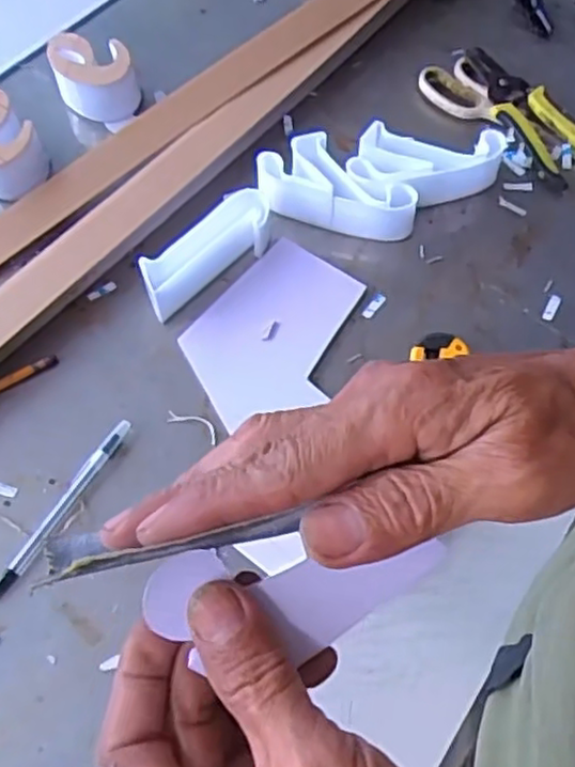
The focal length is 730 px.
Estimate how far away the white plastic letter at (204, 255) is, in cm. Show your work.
Edge pixels: (148, 292), (269, 208)
True size ≈ 12.1 cm
Size in the image = √((269 − 148)² + (292 − 208)²) = 147 px
Depth = focal length × true size / size in the image = 730 × 12.1 / 147 = 60.1 cm
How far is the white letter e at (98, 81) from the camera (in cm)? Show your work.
Edge pixels: (55, 79), (137, 79)
True size ≈ 7.7 cm
Size in the image = 137 − 55 = 82 px
Depth = focal length × true size / size in the image = 730 × 7.7 / 82 = 68.5 cm
